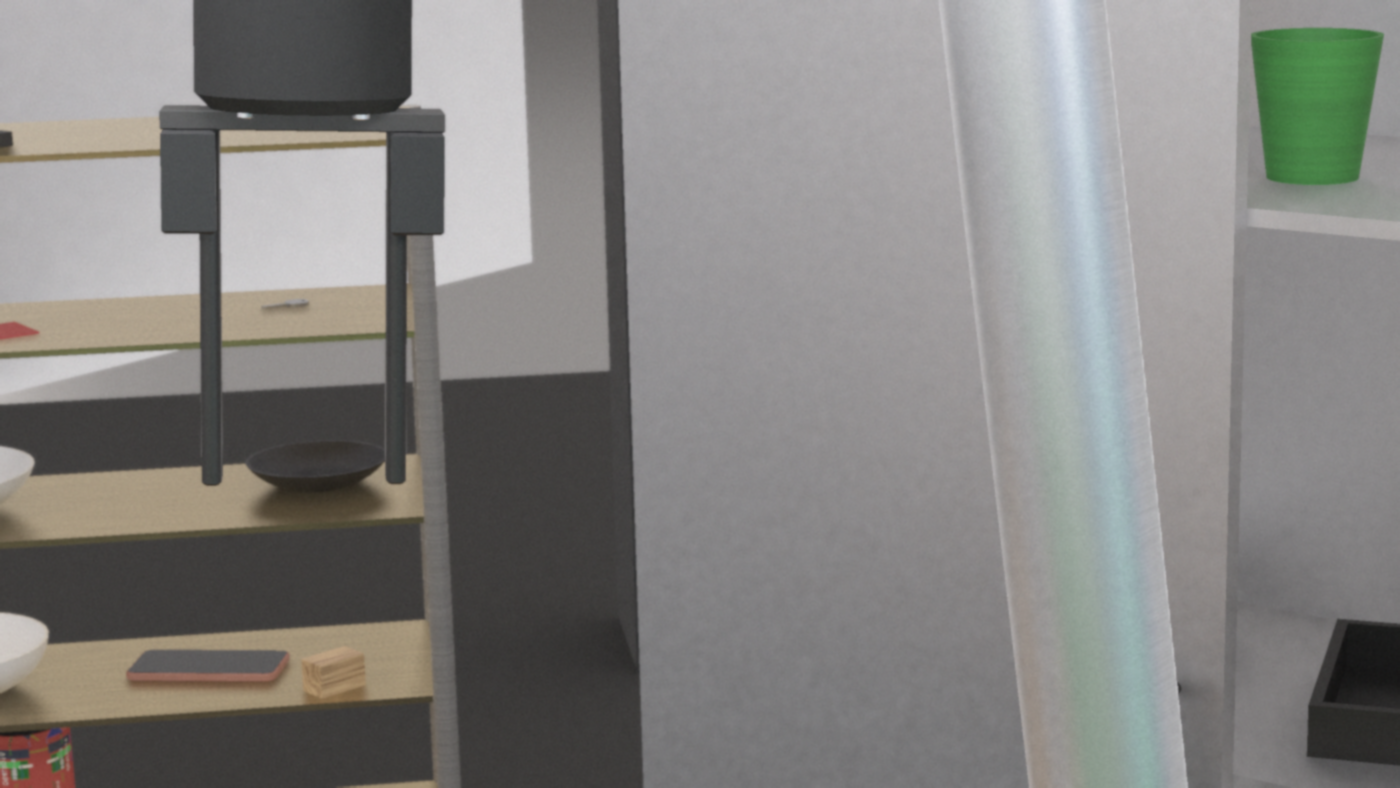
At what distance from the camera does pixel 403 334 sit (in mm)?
816

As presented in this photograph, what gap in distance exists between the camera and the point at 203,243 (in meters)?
0.80

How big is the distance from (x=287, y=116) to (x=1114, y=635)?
29.7 cm

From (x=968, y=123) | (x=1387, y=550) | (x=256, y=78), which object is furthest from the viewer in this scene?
(x=1387, y=550)

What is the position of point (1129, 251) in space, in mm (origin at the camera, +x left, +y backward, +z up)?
(-110, -676, 36)

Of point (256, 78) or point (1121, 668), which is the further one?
point (256, 78)

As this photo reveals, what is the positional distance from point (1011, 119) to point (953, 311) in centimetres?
82.1

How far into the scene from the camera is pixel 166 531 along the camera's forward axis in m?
2.36

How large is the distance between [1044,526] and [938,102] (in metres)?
0.80

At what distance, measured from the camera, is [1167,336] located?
139.7cm

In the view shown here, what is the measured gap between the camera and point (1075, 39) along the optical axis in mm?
656

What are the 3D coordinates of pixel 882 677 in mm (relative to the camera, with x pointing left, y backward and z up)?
(-108, -1560, -168)

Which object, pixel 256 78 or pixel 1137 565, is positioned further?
pixel 256 78

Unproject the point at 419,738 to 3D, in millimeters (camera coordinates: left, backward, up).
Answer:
(350, -3295, -430)

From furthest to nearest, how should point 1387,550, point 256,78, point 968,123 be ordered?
point 1387,550
point 256,78
point 968,123

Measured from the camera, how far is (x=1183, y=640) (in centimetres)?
142.9

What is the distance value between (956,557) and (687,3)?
0.36 meters

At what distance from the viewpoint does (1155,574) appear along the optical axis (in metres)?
0.69

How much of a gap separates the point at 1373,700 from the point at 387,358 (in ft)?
2.93

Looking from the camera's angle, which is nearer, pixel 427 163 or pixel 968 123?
pixel 968 123

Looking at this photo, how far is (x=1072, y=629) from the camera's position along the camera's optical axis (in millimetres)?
681

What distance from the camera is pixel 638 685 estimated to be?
3463mm

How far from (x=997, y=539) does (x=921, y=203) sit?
194 mm
